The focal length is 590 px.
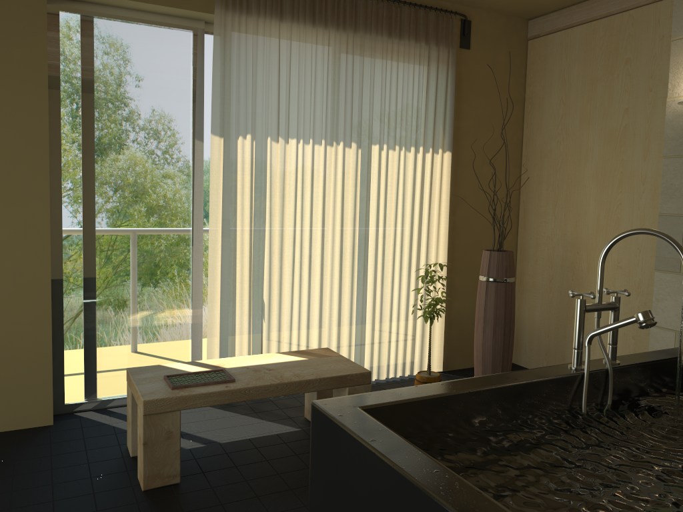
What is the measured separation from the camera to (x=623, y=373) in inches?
76.9

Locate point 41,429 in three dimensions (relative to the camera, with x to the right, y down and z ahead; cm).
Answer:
(-161, 97, 316)

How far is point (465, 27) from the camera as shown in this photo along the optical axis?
421 cm

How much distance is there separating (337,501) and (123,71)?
9.32ft

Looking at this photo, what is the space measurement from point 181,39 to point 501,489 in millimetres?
3112

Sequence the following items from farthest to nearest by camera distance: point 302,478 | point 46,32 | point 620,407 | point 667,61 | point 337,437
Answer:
point 667,61
point 46,32
point 302,478
point 620,407
point 337,437

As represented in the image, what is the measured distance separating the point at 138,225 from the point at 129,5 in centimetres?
124

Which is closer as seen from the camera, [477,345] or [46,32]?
[46,32]

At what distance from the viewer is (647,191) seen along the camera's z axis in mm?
3639

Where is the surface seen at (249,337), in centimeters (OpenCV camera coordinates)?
(-57, 56, 365)

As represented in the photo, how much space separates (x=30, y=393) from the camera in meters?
3.16

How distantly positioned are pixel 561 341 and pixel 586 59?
1.97 meters

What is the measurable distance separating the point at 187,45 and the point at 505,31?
2.35m

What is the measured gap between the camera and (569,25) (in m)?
4.15

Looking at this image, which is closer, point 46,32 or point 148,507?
point 148,507

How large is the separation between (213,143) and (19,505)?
204 centimetres

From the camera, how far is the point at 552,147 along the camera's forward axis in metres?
4.31

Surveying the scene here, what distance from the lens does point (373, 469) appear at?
126 cm

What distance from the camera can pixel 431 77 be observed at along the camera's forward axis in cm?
409

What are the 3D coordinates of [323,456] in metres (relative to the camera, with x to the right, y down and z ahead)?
(-0.04, 0.52, 1.47)

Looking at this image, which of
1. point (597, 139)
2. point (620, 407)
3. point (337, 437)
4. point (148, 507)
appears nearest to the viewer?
point (337, 437)

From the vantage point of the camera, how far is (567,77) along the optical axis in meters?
4.18

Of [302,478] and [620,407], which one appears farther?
[302,478]
